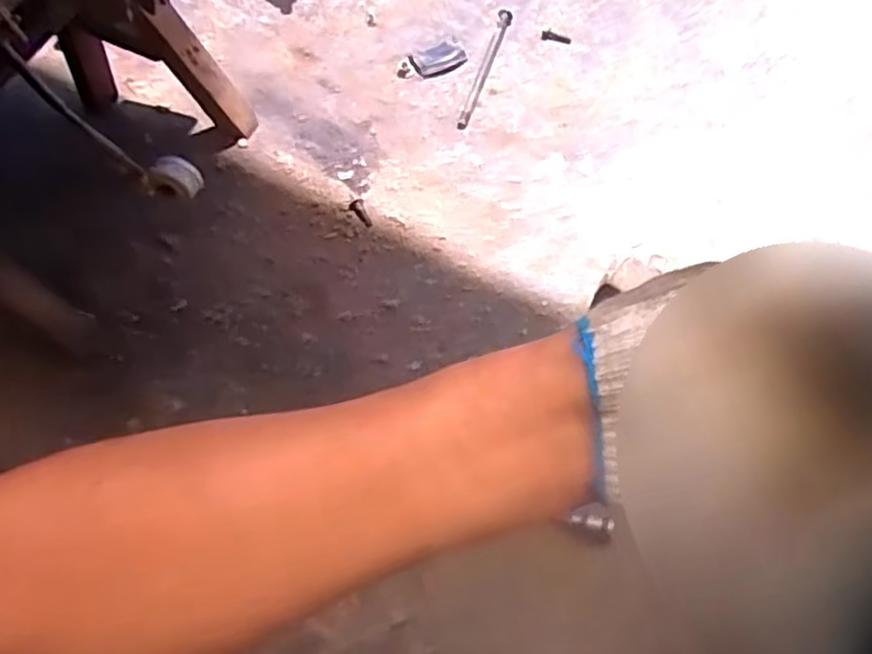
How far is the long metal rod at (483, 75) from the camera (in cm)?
98.1
